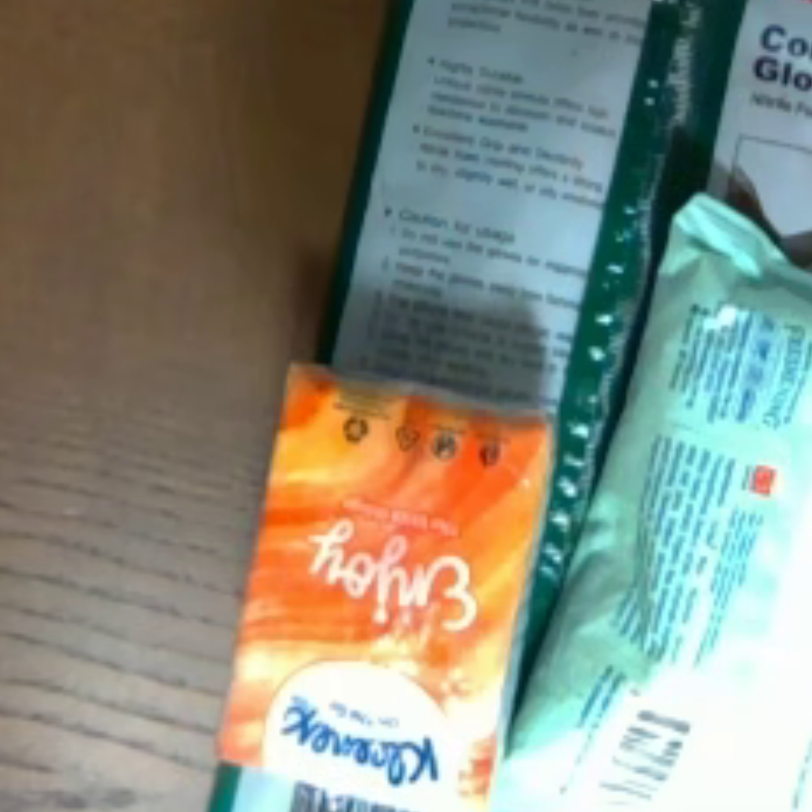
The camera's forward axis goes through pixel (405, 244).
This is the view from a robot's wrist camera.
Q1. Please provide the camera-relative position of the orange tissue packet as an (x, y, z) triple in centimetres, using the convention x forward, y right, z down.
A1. (20.4, -0.1, 4.9)

